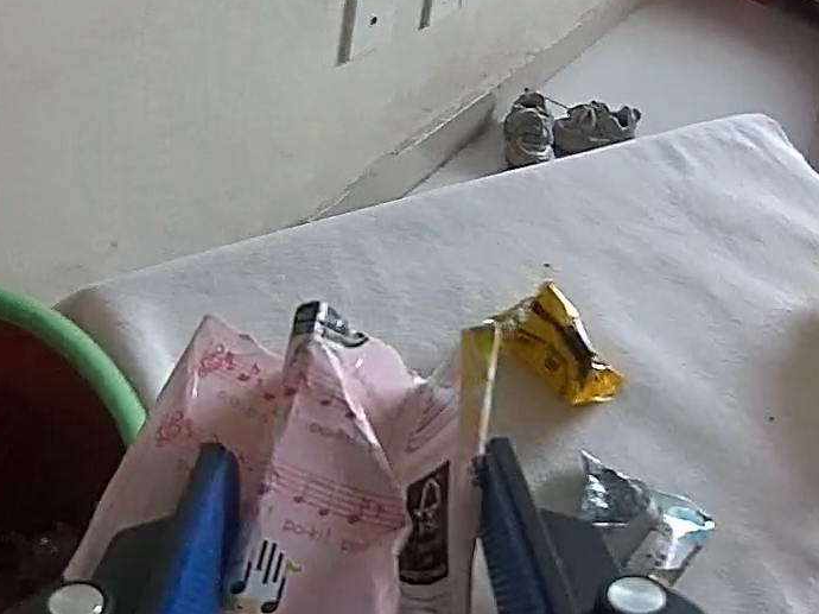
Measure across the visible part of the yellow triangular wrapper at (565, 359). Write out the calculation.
Actual size ≈ 5.8 cm
Edge pixels: (522, 304), (600, 403)
Apparent size = √((600 - 522)² + (403 - 304)²) = 126 px
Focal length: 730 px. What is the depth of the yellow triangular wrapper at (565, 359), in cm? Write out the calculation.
Distance from the camera = focal length × actual size / apparent size = 730 × 5.8 / 126 = 33.6 cm
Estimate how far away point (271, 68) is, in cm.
72.4
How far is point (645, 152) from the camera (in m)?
0.49
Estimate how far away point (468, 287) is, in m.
0.38
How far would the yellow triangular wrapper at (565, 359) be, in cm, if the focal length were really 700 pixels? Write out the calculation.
Distance from the camera = focal length × actual size / apparent size = 700 × 5.8 / 126 = 32.2 cm
